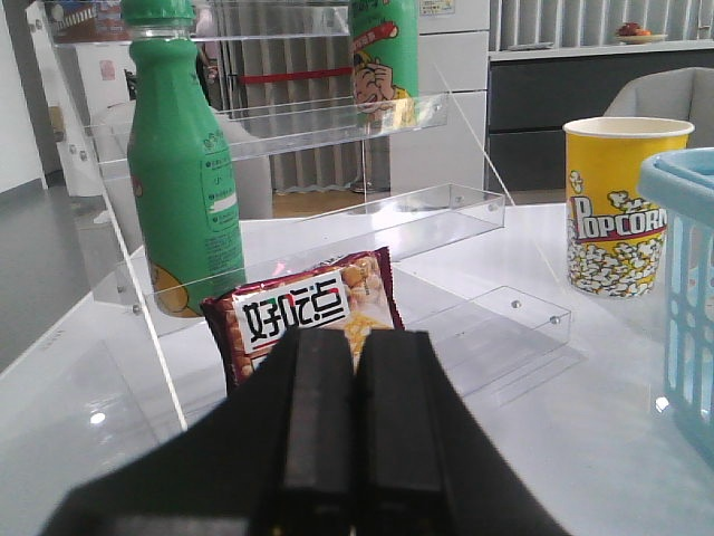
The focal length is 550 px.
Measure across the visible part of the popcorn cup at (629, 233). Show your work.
Real size ≈ 19.7 cm
Edges: (629, 117), (629, 297)
Apparent size = 297 − 117 = 180 px
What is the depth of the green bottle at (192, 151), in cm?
34.3
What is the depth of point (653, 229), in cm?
55.5
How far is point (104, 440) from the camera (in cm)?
41.8
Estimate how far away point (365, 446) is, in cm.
7.9
